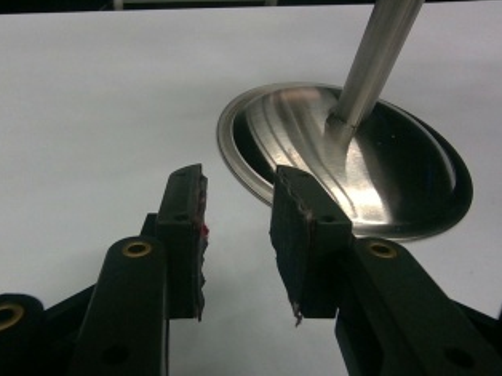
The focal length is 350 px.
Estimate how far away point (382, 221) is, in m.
0.162
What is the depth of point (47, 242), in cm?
14.4
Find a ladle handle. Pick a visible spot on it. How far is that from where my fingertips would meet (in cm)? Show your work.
Where the fingertips would meet: at (237, 190), depth ≈ 11.2 cm
Ladle handle: at (366, 66), depth ≈ 16.8 cm
Forward = object depth - fingertip depth = 16.8 - 11.2 = 5.6 cm
Right of the fingertips ≈ 6.8 cm
Down from the fingertips ≈ -5.9 cm
Straight-line distance = √(forward² + right² + down²) = √(5.6² + 6.8² + (-5.9)²) = 10.6 cm
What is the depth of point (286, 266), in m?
0.090
